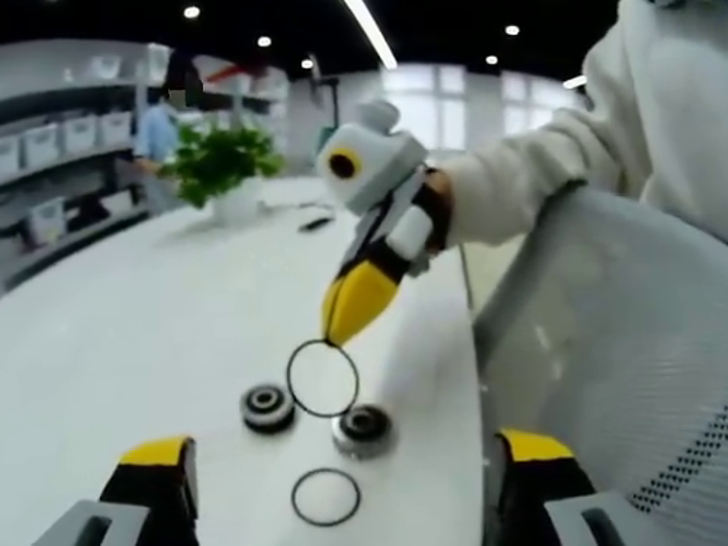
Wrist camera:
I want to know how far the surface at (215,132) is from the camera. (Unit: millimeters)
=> About 723 mm.
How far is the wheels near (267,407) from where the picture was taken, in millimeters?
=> About 204 mm.
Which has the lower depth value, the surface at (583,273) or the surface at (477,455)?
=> The surface at (477,455).
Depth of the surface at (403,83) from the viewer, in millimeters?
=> About 4137 mm.
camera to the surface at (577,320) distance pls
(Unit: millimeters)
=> About 215 mm.
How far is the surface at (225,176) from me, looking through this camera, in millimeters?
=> About 741 mm.
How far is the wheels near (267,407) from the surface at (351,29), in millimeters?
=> About 4905 mm.
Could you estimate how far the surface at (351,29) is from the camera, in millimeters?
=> About 3471 mm.
